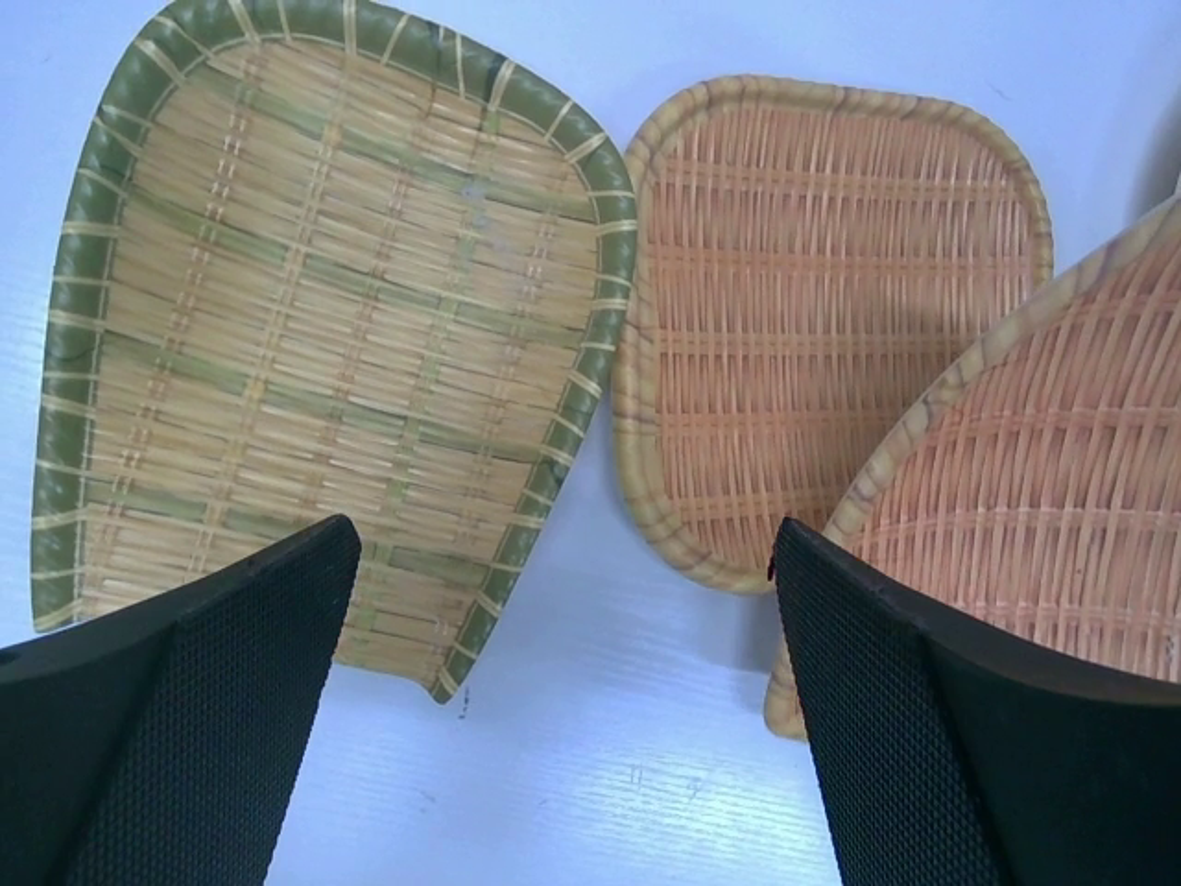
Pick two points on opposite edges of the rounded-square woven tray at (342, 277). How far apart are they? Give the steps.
Real size ≈ 16.5 cm
Opposite edges: (54, 287), (602, 386)
Size in the image = √((602 − 54)² + (386 − 287)²) = 557 px
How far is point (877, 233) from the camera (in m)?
0.295
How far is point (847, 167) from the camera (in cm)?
28.9
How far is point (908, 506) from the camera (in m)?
0.248
